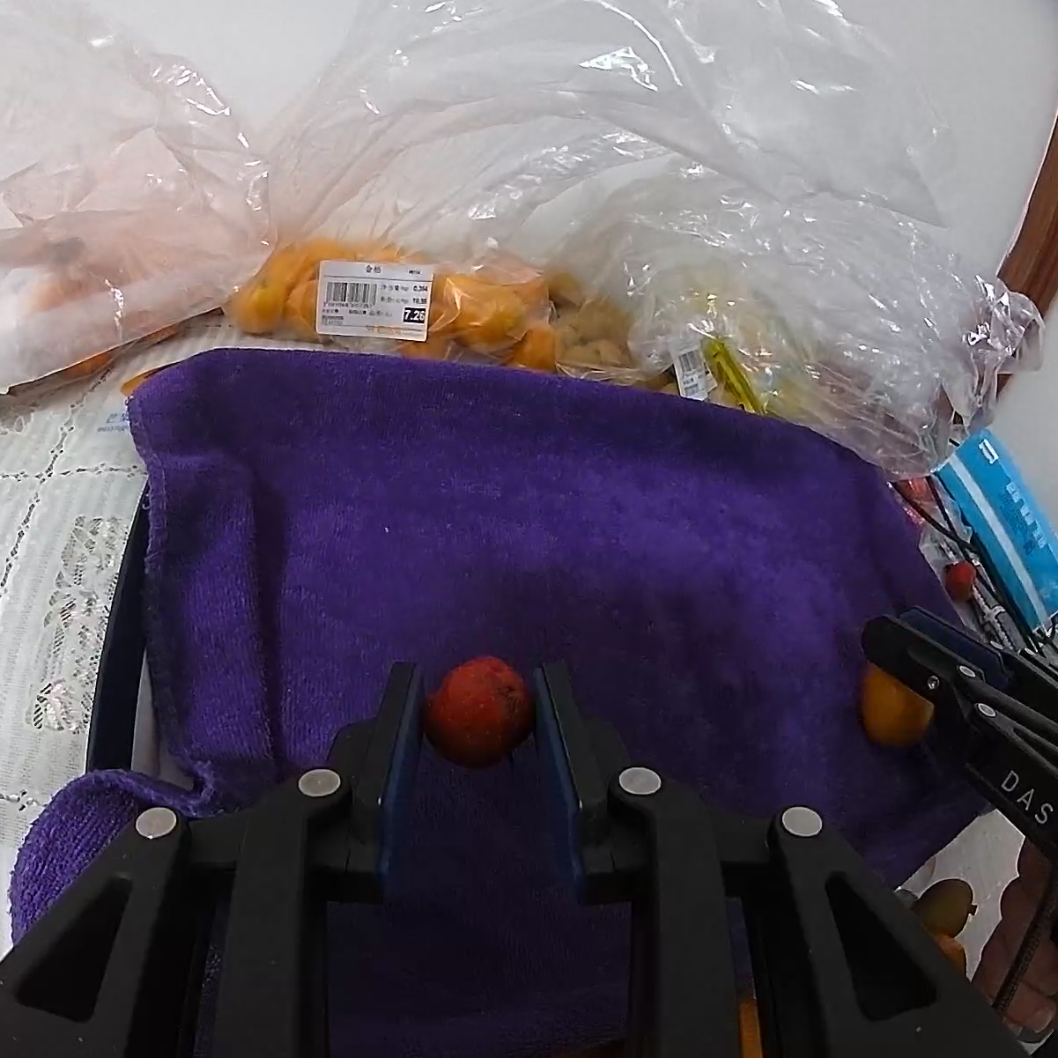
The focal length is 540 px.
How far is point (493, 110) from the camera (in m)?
0.095
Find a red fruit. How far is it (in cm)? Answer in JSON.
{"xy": [477, 715], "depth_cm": 10.5}
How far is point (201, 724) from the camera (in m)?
0.113
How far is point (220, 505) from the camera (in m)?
0.140
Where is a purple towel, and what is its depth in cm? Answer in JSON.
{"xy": [351, 513], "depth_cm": 17.9}
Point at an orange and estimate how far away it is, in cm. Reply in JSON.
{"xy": [893, 715], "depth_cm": 15.1}
